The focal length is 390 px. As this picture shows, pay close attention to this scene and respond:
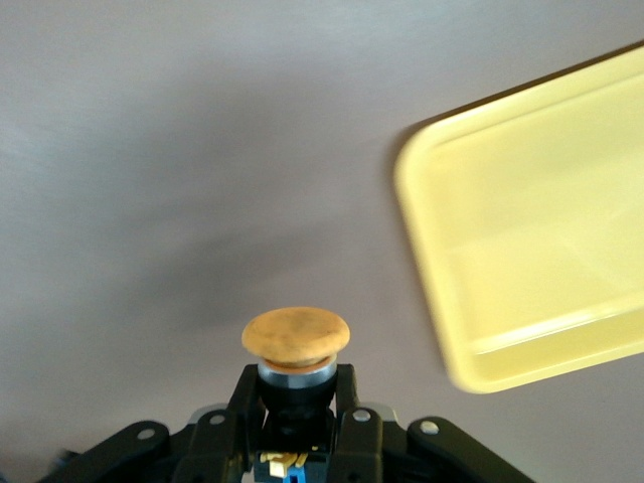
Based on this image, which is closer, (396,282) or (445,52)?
(445,52)

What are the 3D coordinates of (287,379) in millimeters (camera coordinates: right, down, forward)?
(-12, 45, 128)

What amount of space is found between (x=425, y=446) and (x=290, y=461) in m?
0.05

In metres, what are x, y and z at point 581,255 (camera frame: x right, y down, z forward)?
(0.224, 0.010, 0.337)

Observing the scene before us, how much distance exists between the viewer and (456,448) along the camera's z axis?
99mm

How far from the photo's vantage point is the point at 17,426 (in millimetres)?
402

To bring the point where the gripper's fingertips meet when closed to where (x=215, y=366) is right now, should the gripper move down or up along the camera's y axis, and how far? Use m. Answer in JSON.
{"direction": "down", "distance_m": 0.060}

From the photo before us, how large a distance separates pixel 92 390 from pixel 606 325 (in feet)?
1.65

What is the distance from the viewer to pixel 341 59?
26.2cm

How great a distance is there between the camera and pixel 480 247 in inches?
12.97

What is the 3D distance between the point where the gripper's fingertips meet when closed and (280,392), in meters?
0.04

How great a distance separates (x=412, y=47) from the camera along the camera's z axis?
0.26 metres

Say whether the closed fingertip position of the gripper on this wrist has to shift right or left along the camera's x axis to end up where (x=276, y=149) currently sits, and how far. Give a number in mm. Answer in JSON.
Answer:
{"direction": "left", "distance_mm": 25}

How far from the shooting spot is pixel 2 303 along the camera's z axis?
337mm

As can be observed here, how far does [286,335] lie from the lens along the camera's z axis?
13.2 cm

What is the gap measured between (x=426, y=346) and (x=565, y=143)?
211mm

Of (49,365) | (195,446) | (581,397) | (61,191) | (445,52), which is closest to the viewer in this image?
(195,446)

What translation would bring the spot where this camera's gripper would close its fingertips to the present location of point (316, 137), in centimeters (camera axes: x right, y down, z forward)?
(0.5, -13.7, 12.0)

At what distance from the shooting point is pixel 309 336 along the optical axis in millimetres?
132

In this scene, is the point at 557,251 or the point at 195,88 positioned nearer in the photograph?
the point at 195,88

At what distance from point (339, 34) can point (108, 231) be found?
23.1cm

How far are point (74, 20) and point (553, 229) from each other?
1.260 feet

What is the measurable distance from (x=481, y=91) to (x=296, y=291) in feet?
0.70

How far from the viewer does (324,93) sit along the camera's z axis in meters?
0.27

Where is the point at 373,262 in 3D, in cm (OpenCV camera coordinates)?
(4.2, 1.6, 33.1)

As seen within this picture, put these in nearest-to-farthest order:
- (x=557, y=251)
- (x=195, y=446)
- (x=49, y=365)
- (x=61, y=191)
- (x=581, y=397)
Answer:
(x=195, y=446) < (x=61, y=191) < (x=557, y=251) < (x=49, y=365) < (x=581, y=397)

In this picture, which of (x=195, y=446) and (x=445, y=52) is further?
(x=445, y=52)
